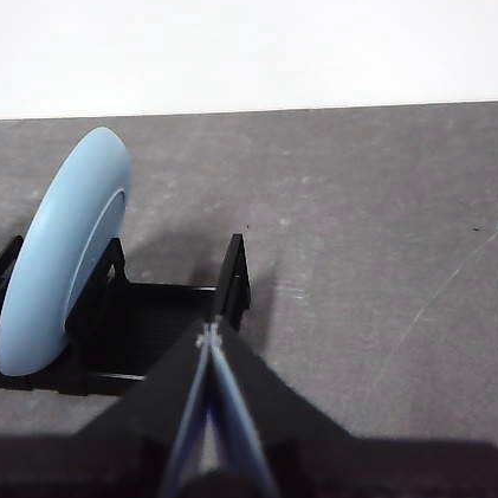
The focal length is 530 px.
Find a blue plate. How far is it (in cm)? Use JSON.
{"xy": [81, 211], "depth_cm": 33.6}
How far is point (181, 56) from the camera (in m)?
0.780
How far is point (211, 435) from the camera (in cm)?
36.8
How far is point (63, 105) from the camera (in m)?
0.862
